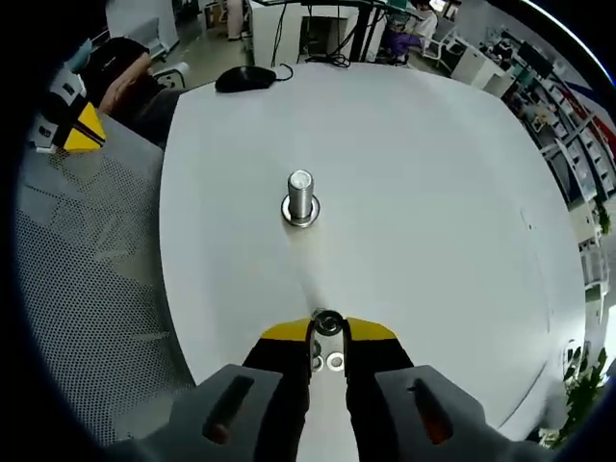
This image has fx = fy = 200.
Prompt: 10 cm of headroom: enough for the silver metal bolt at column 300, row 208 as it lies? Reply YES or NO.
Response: YES

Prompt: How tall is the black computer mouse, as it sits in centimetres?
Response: 3.0

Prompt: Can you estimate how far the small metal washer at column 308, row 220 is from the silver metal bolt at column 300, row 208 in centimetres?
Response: 2.0

